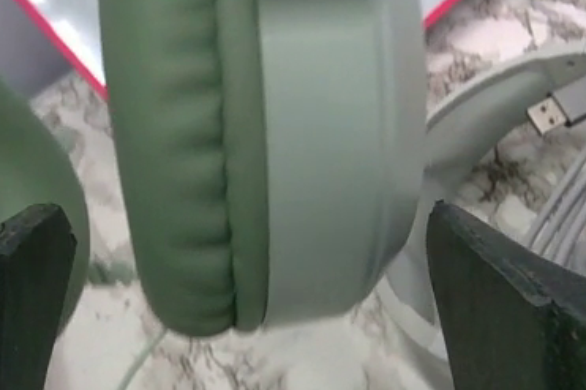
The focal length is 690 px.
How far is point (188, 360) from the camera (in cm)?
37.3
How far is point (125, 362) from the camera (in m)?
0.389
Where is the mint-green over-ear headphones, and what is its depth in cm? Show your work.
Pixel: (262, 32)
Opposite edges: (103, 54), (418, 19)
Apparent span = sqrt((418 - 103)^2 + (54 - 19)^2) = 317 px
Physical span ≈ 5.1 cm
Depth = focal length * physical span / apparent span = 690 * 5.1 / 317 = 11.1 cm
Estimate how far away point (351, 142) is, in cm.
10.5
